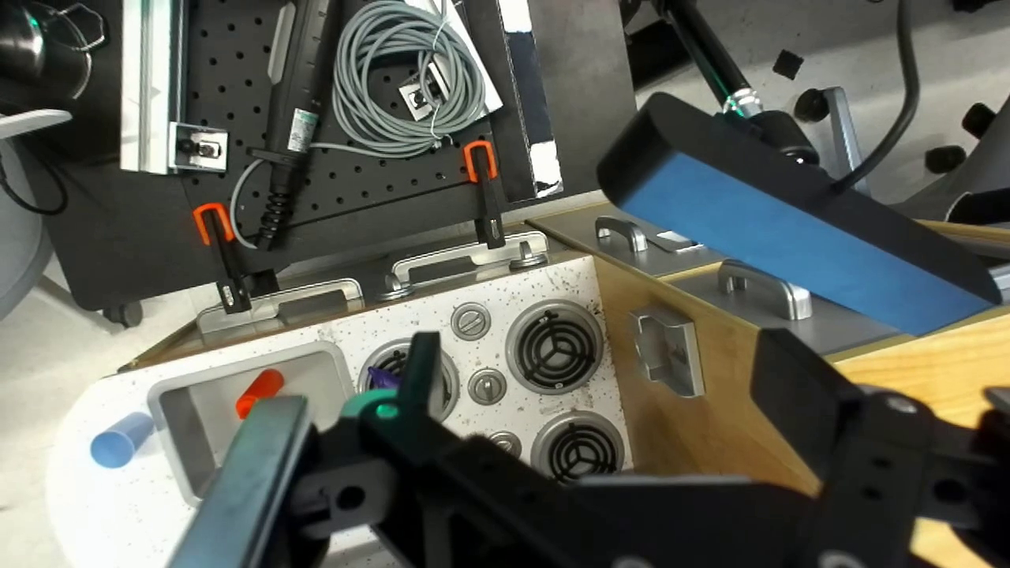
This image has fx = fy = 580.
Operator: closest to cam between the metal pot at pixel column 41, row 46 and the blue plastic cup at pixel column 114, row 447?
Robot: the metal pot
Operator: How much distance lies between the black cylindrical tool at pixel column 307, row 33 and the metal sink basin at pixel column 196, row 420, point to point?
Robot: 558 millimeters
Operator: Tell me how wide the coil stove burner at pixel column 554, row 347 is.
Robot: 126 millimeters
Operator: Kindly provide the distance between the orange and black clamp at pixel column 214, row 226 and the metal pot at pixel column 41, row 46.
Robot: 195 millimeters
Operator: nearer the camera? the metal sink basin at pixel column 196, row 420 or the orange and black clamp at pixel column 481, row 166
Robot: the orange and black clamp
